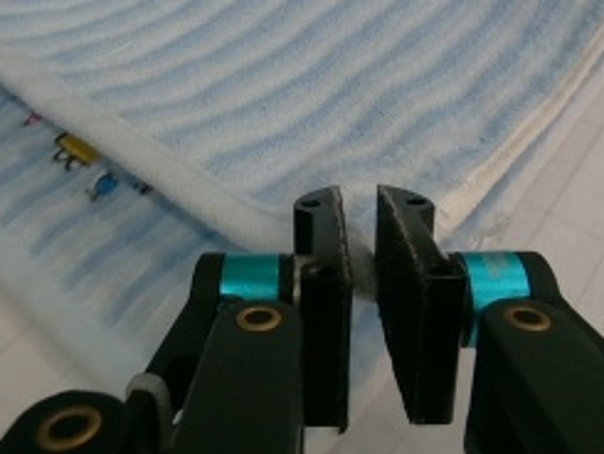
[request] Depth estimate for the spot at (67, 65), please. Use a full sentence.
[reply] The camera sees the spot at (67, 65) at a depth of 212 mm.
[request] Give the depth of the spot at (528, 321) relative to the camera. Use a full sentence.
[reply] The spot at (528, 321) appears at a camera distance of 70 mm.
[request] The spot at (50, 82) is how far from the camera? Use a full sentence.
[reply] The spot at (50, 82) has a depth from the camera of 182 mm.
